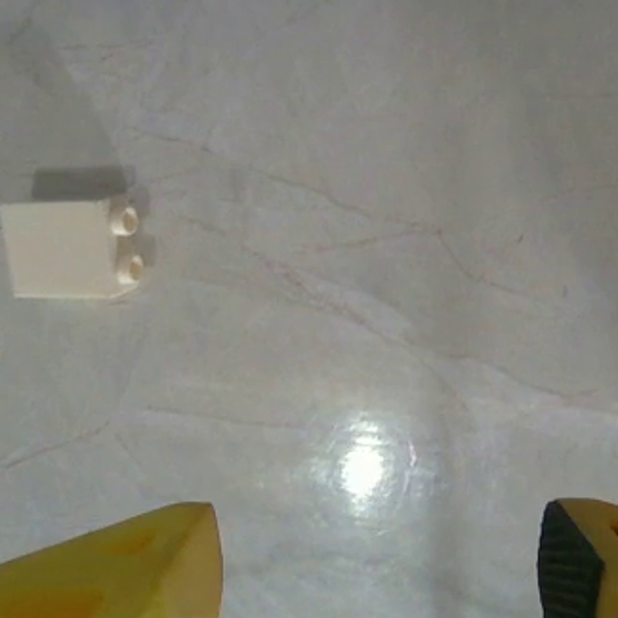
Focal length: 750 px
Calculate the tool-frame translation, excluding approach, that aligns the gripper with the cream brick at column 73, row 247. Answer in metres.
Move 0.096 m to the left and 0.028 m down.
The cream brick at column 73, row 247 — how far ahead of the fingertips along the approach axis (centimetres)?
14.6 cm.
